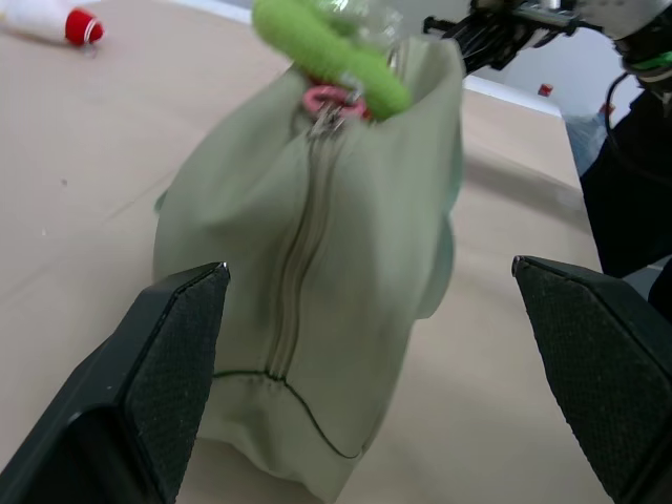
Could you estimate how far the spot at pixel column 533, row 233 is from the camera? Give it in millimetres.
~394mm.
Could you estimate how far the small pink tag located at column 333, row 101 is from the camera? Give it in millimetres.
~157mm.
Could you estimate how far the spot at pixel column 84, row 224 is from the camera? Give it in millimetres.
~291mm.
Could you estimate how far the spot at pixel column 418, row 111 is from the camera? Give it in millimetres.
~158mm.
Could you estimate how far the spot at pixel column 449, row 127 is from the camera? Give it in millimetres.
~161mm.
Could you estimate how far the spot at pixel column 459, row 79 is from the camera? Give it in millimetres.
~184mm.
